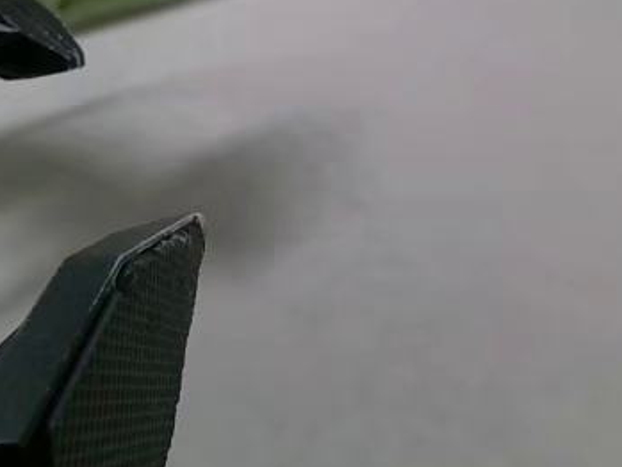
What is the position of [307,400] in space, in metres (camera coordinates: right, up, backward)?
(-0.001, -0.048, -0.211)

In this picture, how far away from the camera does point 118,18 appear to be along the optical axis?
1.543ft

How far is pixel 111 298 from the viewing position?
73 millimetres

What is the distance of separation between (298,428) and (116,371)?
13.8 centimetres

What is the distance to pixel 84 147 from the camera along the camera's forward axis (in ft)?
1.092

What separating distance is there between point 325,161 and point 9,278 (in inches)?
5.10

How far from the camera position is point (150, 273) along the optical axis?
0.083m

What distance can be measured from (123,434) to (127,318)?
1.2 cm

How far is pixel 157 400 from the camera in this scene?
0.282 feet

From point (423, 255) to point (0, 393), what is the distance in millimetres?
196

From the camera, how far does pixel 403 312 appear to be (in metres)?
0.229

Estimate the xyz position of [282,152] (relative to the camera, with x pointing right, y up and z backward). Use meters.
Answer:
(-0.012, 0.036, -0.313)

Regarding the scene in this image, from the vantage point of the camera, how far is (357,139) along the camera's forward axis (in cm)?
31.5

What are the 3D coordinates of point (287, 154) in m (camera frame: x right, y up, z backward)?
(-0.010, 0.036, -0.311)

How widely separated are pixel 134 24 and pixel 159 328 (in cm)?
41.1

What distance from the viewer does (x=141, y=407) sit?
3.15 inches

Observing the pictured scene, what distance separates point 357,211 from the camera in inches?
10.74
